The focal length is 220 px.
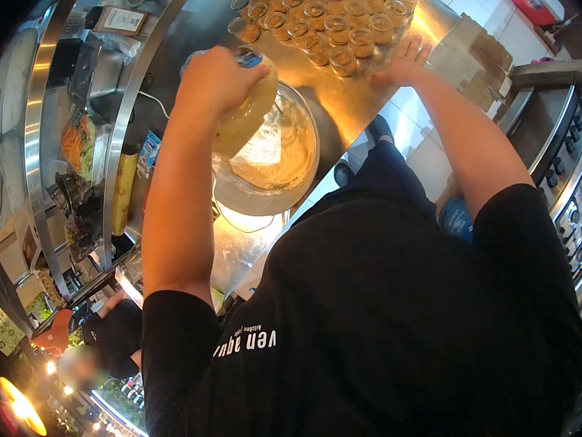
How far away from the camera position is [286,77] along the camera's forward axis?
0.495m

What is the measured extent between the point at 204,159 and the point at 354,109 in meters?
0.392

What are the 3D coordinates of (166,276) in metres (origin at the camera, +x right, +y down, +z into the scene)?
(-0.168, 0.077, 0.261)

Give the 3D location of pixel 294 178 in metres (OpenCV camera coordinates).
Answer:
(0.009, -0.100, 0.552)

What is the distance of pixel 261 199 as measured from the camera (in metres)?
0.572

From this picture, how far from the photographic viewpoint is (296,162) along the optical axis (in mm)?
528

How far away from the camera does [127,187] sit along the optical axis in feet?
2.425

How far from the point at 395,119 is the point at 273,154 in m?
0.929

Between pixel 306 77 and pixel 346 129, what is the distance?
16.9 cm

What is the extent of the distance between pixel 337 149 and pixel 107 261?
0.987 m

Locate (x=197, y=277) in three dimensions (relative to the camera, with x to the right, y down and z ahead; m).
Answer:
(-0.137, 0.085, 0.297)

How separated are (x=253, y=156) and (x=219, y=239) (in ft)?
1.100

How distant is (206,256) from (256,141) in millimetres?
338

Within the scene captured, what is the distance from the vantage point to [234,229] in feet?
2.350

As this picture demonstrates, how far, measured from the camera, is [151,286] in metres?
0.260

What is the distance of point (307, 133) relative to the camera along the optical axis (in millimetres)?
505

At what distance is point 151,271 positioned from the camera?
0.259m

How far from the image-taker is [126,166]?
683 mm
